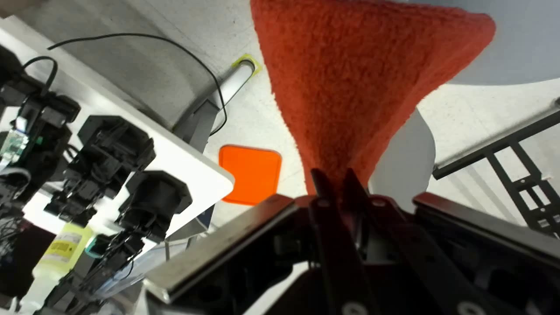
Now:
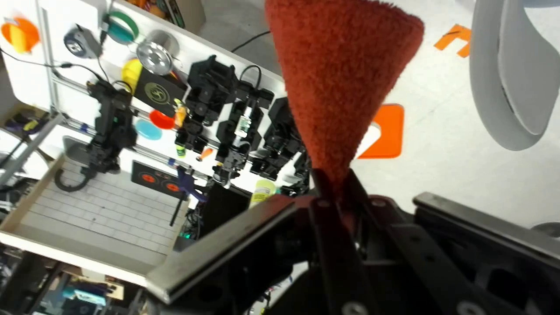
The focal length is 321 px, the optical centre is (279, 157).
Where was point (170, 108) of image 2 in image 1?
out of view
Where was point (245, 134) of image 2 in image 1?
[16, 158]
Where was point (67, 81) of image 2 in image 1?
out of view
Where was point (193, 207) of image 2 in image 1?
out of view
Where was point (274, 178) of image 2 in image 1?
[82, 224]
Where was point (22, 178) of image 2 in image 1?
out of view
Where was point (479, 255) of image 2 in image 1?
on the gripper
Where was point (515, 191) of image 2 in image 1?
hidden
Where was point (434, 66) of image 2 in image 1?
hidden
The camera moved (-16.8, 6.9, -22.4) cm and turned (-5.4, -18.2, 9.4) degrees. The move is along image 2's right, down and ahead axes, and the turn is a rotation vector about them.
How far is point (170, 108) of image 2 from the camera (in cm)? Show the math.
In image 1: out of view, so can't triangulate
Depth by eye ≈ 99.1 cm
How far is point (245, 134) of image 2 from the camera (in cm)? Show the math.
In image 1: (16, 158)
Lens distortion: small
Corrected for the turn = (16, 158) rotated by (5.4, 18.2, -9.4) degrees = (156, 158)
Shift in x = 156 − 245 = -89 px
Pixels from centre = 156 − 279 = -123 px
Depth = (focal length × move right − pixels from centre × move ahead) ÷ shift = (321 × (-16.8) − (-123) × (-22.4)) ÷ (-89) = (-5392.8 − 2755.2) ÷ (-89) = -8148 ÷ (-89) = 91.6 cm
